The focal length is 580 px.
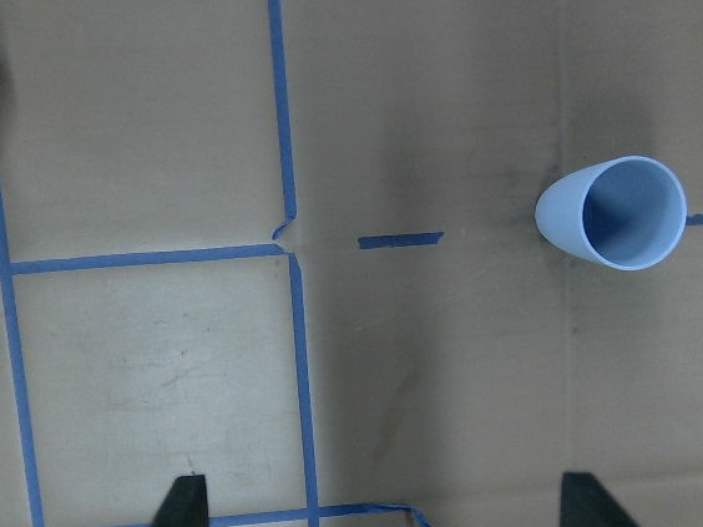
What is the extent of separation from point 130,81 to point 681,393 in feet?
1.816

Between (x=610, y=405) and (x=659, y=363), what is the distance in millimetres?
59

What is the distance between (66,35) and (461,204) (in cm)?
35.0

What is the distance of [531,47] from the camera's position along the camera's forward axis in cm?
48.8

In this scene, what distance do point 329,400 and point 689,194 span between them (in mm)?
366

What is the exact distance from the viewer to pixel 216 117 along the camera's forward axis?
1.556ft

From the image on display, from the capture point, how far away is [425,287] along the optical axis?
1.646ft

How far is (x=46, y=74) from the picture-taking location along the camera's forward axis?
460 mm

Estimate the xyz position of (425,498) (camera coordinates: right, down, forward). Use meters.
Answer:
(0.067, 0.213, 0.521)

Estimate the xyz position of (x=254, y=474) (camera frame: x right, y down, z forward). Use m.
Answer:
(-0.085, 0.186, 0.507)

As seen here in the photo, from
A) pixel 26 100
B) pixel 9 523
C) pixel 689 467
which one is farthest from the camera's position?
pixel 689 467

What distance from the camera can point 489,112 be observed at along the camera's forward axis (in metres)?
0.491

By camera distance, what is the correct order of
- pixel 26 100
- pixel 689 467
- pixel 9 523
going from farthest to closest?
1. pixel 689 467
2. pixel 9 523
3. pixel 26 100

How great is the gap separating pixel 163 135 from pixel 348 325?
8.72 inches

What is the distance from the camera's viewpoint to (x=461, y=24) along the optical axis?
482mm

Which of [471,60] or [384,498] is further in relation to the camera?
[384,498]

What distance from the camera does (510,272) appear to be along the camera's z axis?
506mm

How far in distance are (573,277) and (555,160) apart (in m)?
0.104

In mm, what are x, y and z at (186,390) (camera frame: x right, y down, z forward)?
(-142, 110, 495)

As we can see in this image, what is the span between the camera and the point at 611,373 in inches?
20.56

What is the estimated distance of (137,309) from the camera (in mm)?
485
